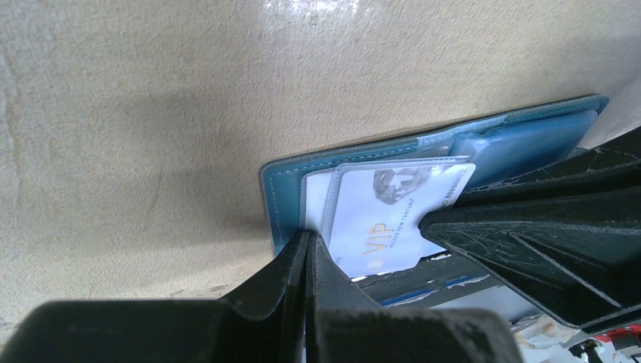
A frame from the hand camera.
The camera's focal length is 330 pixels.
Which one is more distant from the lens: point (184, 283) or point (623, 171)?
Point (184, 283).
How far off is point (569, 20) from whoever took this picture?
10.8 centimeters.
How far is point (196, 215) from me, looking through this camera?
11.7 centimeters.
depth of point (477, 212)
13.5 centimeters.
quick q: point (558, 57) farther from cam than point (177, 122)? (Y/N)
Y.
